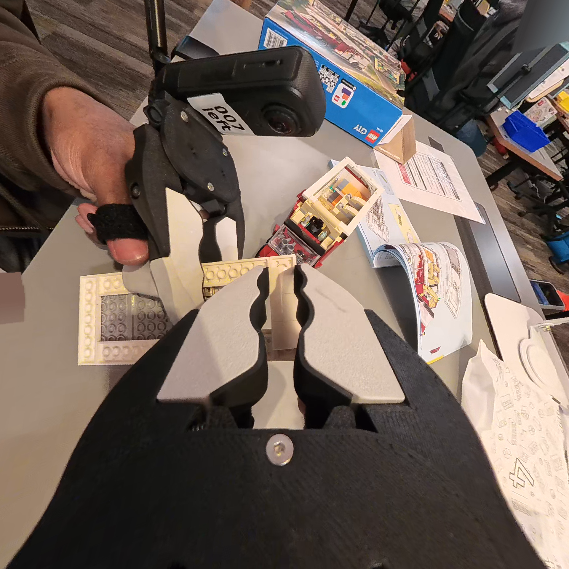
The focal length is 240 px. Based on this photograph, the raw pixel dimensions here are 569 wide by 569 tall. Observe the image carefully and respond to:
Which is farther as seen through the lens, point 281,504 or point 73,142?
point 73,142

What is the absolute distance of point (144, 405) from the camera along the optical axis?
0.202 feet

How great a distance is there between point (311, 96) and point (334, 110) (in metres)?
0.379

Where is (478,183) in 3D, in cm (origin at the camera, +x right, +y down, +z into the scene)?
(49.9, -25.9, 61.6)

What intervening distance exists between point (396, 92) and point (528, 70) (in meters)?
1.727

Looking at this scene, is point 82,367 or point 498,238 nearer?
point 82,367

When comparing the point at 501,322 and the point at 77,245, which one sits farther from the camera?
the point at 501,322

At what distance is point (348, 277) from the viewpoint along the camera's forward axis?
0.311 meters

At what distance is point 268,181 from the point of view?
0.326 m

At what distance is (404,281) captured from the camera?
0.350 metres

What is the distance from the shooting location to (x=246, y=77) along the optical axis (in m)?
0.128

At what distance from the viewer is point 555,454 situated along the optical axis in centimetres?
31.2

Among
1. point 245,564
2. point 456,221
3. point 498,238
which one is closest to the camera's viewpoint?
point 245,564

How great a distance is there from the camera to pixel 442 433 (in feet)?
0.184

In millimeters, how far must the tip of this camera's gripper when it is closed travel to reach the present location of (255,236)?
148

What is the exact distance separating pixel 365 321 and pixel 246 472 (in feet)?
0.201

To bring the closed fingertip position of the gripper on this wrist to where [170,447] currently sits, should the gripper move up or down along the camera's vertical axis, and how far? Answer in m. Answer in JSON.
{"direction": "down", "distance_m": 0.043}

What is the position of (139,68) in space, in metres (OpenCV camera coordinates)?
(-0.900, -1.340, 1.482)

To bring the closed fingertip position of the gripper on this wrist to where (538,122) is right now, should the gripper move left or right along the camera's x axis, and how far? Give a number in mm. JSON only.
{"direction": "right", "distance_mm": 2125}

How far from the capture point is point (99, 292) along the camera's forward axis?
0.540 feet

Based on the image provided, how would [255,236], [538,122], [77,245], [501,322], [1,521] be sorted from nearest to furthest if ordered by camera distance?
[1,521] → [77,245] → [255,236] → [501,322] → [538,122]

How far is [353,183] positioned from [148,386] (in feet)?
1.047

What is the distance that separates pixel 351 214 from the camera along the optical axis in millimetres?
262

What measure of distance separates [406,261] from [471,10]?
2.434 metres

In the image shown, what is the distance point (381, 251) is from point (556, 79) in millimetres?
3164

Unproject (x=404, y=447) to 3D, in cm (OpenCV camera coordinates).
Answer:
(2.5, 3.4, 5.0)

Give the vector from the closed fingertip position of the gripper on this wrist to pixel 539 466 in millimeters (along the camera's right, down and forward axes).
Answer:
(313, 232, 148)
